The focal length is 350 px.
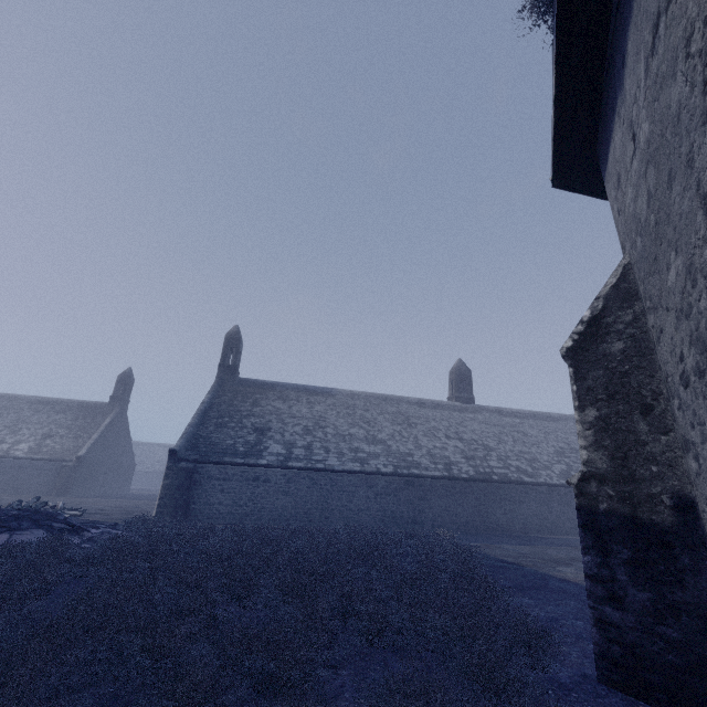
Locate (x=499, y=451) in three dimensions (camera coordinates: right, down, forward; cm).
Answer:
(991, 662, 2394)

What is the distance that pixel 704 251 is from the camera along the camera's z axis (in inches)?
111

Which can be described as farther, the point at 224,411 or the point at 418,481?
the point at 224,411

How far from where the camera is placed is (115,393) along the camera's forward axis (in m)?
37.8

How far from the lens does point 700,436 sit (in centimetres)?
335

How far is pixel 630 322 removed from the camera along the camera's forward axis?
183 inches

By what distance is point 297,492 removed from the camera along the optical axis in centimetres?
1845

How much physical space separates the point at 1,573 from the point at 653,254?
10137 mm

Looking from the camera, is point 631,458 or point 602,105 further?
point 602,105

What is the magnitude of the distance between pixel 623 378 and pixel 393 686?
4.31 meters

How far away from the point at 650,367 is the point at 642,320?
62cm

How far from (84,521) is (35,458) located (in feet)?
79.5

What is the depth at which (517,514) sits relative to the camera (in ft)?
67.8

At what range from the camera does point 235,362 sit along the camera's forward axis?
25.7 m

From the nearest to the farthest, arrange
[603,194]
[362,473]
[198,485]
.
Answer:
[603,194], [198,485], [362,473]

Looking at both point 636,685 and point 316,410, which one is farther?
point 316,410

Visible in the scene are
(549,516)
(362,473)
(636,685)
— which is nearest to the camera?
(636,685)

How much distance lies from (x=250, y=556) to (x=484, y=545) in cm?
1110

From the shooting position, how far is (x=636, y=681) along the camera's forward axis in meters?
3.82

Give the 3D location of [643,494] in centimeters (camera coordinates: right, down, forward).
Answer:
(339, 165, 413)

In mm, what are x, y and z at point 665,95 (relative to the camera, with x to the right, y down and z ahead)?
(2736, -2262, 3100)

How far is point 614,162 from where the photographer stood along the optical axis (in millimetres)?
4898

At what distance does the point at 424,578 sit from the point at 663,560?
4228 mm
